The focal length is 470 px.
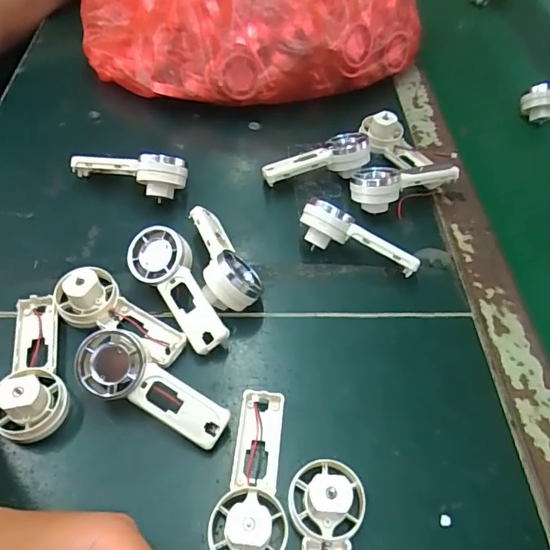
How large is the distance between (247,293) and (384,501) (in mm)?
145

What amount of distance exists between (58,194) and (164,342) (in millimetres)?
169

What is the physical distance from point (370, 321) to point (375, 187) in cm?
10.5

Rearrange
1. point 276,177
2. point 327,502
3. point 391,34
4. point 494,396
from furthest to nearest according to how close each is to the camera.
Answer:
point 391,34
point 276,177
point 494,396
point 327,502

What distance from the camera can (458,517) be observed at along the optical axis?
25.7 centimetres

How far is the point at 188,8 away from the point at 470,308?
0.357 m

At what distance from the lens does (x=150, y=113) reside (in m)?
0.461

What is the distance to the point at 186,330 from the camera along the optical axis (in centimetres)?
30.1

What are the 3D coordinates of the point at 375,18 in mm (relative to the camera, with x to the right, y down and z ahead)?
(95, -242, 443)

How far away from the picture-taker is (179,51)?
430 millimetres

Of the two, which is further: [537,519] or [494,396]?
[494,396]

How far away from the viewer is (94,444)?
0.903 feet

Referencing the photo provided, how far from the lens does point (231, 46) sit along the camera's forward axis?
420 mm

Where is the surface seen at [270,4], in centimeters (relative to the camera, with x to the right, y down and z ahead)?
(-0.4, -23.8, 41.3)

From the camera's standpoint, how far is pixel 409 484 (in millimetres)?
265

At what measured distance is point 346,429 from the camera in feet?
0.911

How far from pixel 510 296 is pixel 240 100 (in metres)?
0.292

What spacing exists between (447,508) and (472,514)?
1.4 cm

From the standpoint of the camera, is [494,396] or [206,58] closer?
[494,396]

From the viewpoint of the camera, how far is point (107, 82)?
1.516ft

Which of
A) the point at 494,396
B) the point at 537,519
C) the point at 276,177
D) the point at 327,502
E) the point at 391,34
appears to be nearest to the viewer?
the point at 327,502

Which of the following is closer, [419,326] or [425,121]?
[419,326]

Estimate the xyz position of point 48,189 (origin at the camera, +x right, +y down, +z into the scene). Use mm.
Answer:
(-186, -71, 387)
